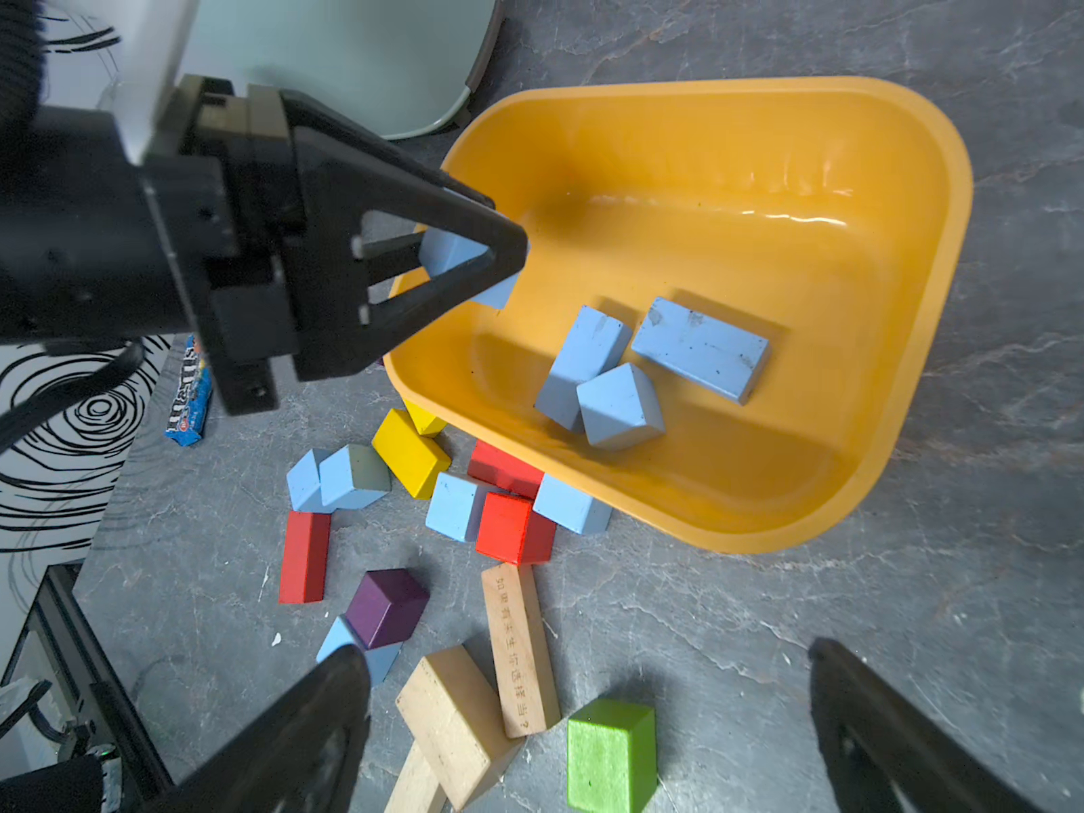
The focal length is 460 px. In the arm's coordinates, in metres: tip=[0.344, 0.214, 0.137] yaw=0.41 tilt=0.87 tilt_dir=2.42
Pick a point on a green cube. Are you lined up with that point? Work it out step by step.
Green cube: at (612, 730)
Where the gripper would land if lowered straight down: (715, 606)
Error right in the image ~ -0.039 m
Error up in the image ~ -0.043 m
Image right, in the arm's axes = (cos(yaw), sin(yaw)) = (cos(0.41), sin(0.41)) = (0.917, 0.399)
Image up, in the arm's axes = (-sin(yaw), cos(yaw)) = (-0.399, 0.917)
Move = error right * image right + error up * image up = -0.039 * (0.917, 0.399) + (-0.043) * (-0.399, 0.917) = (-0.019, -0.055) m
Goal = tip + move = (0.344, 0.214) + (-0.019, -0.055) = (0.325, 0.159) m
Distance to move = sqrt((-0.019)**2 + (-0.055)**2) = 0.058 m
Lined up (within 0.02 m)? 0.058 >= 0.02, so no
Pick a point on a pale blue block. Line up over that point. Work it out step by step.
Pale blue block: at (616, 399)
Where the gripper would land if lowered straight down: (715, 606)
Error right in the image ~ -0.032 m
Error up in the image ~ 0.085 m
Image right, in the arm's axes = (cos(yaw), sin(yaw)) = (cos(0.41), sin(0.41)) = (0.917, 0.399)
Image up, in the arm's axes = (-sin(yaw), cos(yaw)) = (-0.399, 0.917)
Move = error right * image right + error up * image up = -0.032 * (0.917, 0.399) + 0.085 * (-0.399, 0.917) = (-0.063, 0.065) m
Goal = tip + move = (0.344, 0.214) + (-0.063, 0.065) = (0.281, 0.279) m
Distance to move = sqrt((-0.063)**2 + 0.065**2) = 0.091 m
Lined up to begin with (within 0.02 m)? 0.091 >= 0.02, so no
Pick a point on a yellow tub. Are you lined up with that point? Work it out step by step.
Yellow tub: at (774, 201)
Where the gripper would land if lowered straight down: (715, 606)
Error right in the image ~ 0.045 m
Error up in the image ~ 0.173 m
Image right, in the arm's axes = (cos(yaw), sin(yaw)) = (cos(0.41), sin(0.41)) = (0.917, 0.399)
Image up, in the arm's axes = (-sin(yaw), cos(yaw)) = (-0.399, 0.917)
Move = error right * image right + error up * image up = 0.045 * (0.917, 0.399) + 0.173 * (-0.399, 0.917) = (-0.028, 0.177) m
Goal = tip + move = (0.344, 0.214) + (-0.028, 0.177) = (0.316, 0.391) m
Distance to move = sqrt((-0.028)**2 + 0.177**2) = 0.179 m
Lined up (within 0.02 m)? 0.179 >= 0.02, so no
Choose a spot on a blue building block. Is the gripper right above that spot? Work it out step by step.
Blue building block: at (684, 340)
Where the gripper would land if lowered straight down: (715, 606)
Error right in the image ~ -0.002 m
Error up in the image ~ 0.112 m
Image right, in the arm's axes = (cos(yaw), sin(yaw)) = (cos(0.41), sin(0.41)) = (0.917, 0.399)
Image up, in the arm's axes = (-sin(yaw), cos(yaw)) = (-0.399, 0.917)
Move = error right * image right + error up * image up = -0.002 * (0.917, 0.399) + 0.112 * (-0.399, 0.917) = (-0.047, 0.102) m
Goal = tip + move = (0.344, 0.214) + (-0.047, 0.102) = (0.297, 0.316) m
Distance to move = sqrt((-0.047)**2 + 0.102**2) = 0.112 m
Lined up (within 0.02 m)? 0.112 >= 0.02, so no
